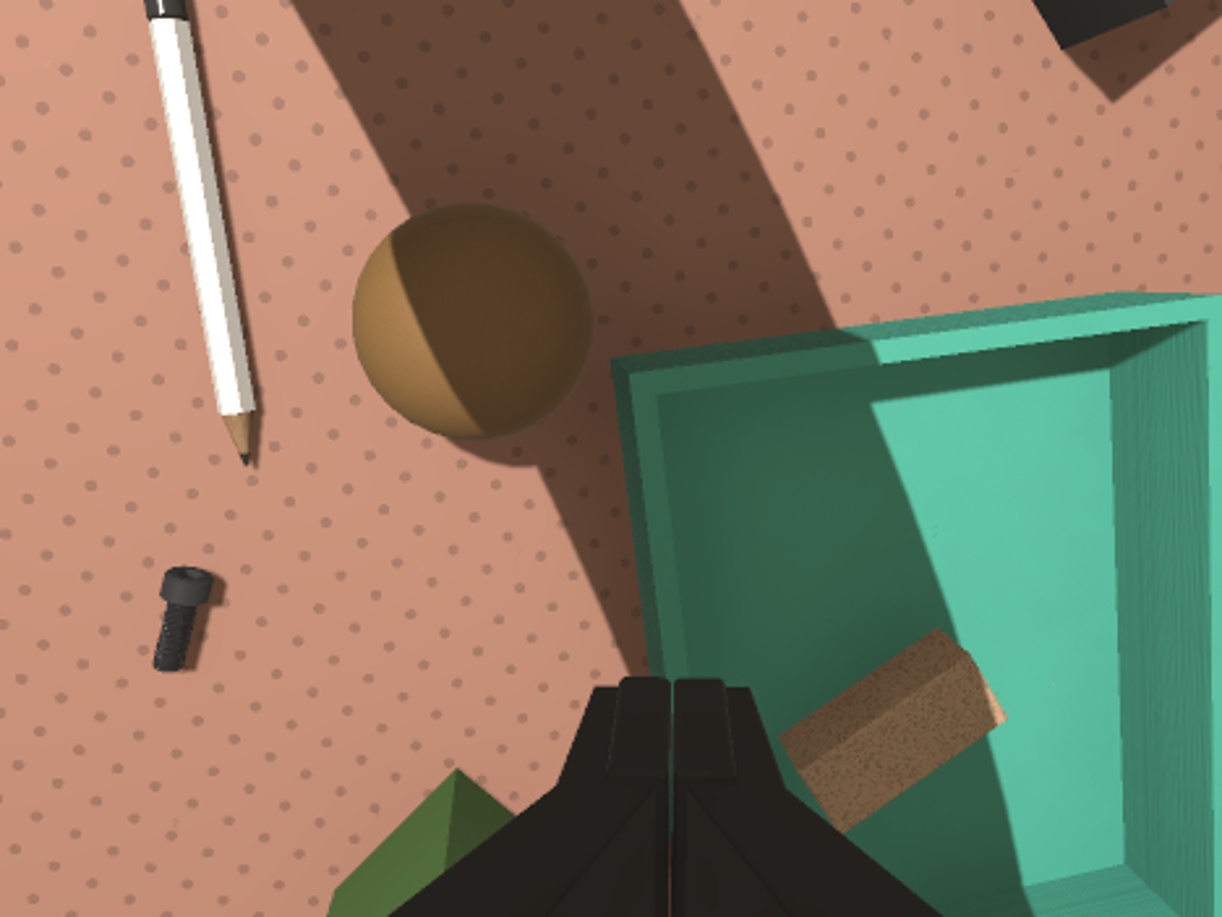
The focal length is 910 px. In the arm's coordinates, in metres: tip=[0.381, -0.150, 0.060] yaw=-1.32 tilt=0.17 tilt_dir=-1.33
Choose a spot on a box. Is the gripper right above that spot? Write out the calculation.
Box: pixel (891, 727)
Spot straight below the gripper: (587, 499)
Gap right in the image ≈ 0.087 m
Gap up in the image ≈ -0.065 m
Image right, in the arm's axes = (cos(yaw), sin(yaw)) = (cos(-1.32), sin(-1.32)) = (0.248, -0.969)
Image up, in the arm's axes = (-sin(yaw), cos(yaw)) = (0.969, 0.248)
Move = gap right * image right + gap up * image up = 0.087 * (0.248, -0.969) + (-0.065) * (0.969, 0.248) = (-0.041, -0.100) m
Target = tip + move = (0.381, -0.150) + (-0.041, -0.100) = (0.340, -0.250) m
Distance to move = sqrt((-0.041)^2 + (-0.100)^2) = 0.108 m
Lined up (within 0.02 m)? 0.108 >= 0.02, so no
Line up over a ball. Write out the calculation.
Ball: pixel (473, 322)
Spot straight below the gripper: (587, 499)
Gap right in the image ≈ -0.029 m
Gap up in the image ≈ 0.055 m
Image right, in the arm's axes = (cos(yaw), sin(yaw)) = (cos(-1.32), sin(-1.32)) = (0.248, -0.969)
Image up, in the arm's axes = (-sin(yaw), cos(yaw)) = (0.969, 0.248)
Move = gap right * image right + gap up * image up = -0.029 * (0.248, -0.969) + 0.055 * (0.969, 0.248) = (0.046, 0.042) m
Target = tip + move = (0.381, -0.150) + (0.046, 0.042) = (0.427, -0.108) m
Distance to move = sqrt(0.046^2 + 0.042^2) = 0.062 m
Already lined up (within 0.02 m)? 0.062 >= 0.02, so no
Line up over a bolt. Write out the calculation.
Bolt: pixel (178, 615)
Spot straight below the gripper: (587, 499)
Gap right in the image ≈ -0.111 m
Gap up in the image ≈ -0.026 m
Image right, in the arm's axes = (cos(yaw), sin(yaw)) = (cos(-1.32), sin(-1.32)) = (0.248, -0.969)
Image up, in the arm's axes = (-sin(yaw), cos(yaw)) = (0.969, 0.248)
Move = gap right * image right + gap up * image up = -0.111 * (0.248, -0.969) + (-0.026) * (0.969, 0.248) = (-0.053, 0.101) m
Target = tip + move = (0.381, -0.150) + (-0.053, 0.101) = (0.328, -0.049) m
Distance to move = sqrt((-0.053)^2 + 0.101^2) = 0.114 m
Already lined up (within 0.02 m)? 0.114 >= 0.02, so no
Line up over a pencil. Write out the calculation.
Pencil: pixel (199, 199)
Spot straight below the gripper: (587, 499)
Gap right in the image ≈ -0.099 m
Gap up in the image ≈ 0.084 m
Image right, in the arm's axes = (cos(yaw), sin(yaw)) = (cos(-1.32), sin(-1.32)) = (0.248, -0.969)
Image up, in the arm's axes = (-sin(yaw), cos(yaw)) = (0.969, 0.248)
Move = gap right * image right + gap up * image up = -0.099 * (0.248, -0.969) + 0.084 * (0.969, 0.248) = (0.057, 0.117) m
Target = tip + move = (0.381, -0.150) + (0.057, 0.117) = (0.438, -0.033) m
Distance to move = sqrt(0.057^2 + 0.117^2) = 0.130 m
Already lined up (within 0.02 m)? 0.130 >= 0.02, so no
